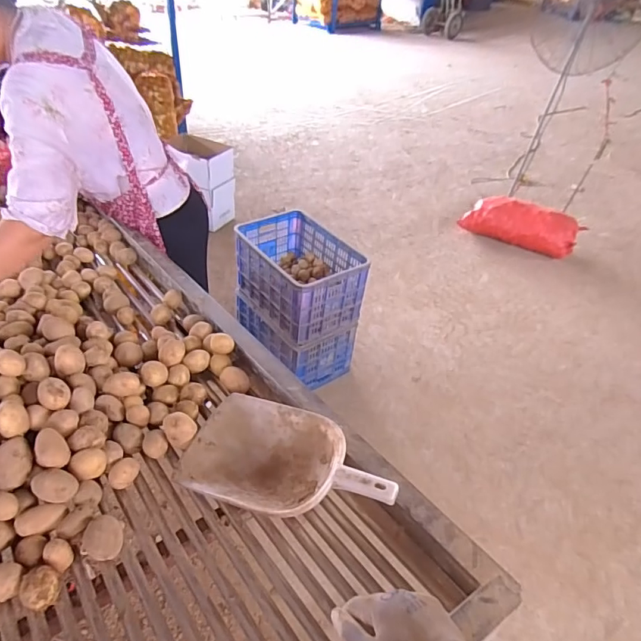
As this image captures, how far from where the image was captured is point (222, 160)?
2.731 m

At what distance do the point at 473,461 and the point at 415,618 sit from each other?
147.9 cm

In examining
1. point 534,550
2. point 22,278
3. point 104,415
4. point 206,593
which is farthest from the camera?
point 534,550

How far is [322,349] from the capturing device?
189.7 cm

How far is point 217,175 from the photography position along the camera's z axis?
274.0 cm

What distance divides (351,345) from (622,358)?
1347mm

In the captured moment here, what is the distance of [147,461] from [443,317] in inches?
77.30

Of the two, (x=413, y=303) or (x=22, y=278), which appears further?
(x=413, y=303)

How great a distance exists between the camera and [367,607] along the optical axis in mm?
456

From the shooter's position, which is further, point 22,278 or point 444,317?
point 444,317

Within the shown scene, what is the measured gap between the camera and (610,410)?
207.5cm

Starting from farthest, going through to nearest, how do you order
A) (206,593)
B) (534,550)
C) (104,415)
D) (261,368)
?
(534,550) > (261,368) > (104,415) > (206,593)

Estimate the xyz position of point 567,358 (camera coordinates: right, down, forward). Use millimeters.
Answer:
(1150, 193, 2288)

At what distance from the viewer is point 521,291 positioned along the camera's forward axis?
8.715 ft

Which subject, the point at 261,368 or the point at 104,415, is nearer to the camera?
the point at 104,415

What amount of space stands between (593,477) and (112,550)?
1812 mm

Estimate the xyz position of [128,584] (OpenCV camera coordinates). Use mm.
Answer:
(-254, 350, 554)

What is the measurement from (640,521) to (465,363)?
854mm

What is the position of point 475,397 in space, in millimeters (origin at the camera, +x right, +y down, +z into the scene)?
(660, 343, 2033)

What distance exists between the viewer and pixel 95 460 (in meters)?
0.633

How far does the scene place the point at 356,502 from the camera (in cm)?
65.8

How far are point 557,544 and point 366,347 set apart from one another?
1.068 m

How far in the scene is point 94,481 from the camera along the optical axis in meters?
0.633
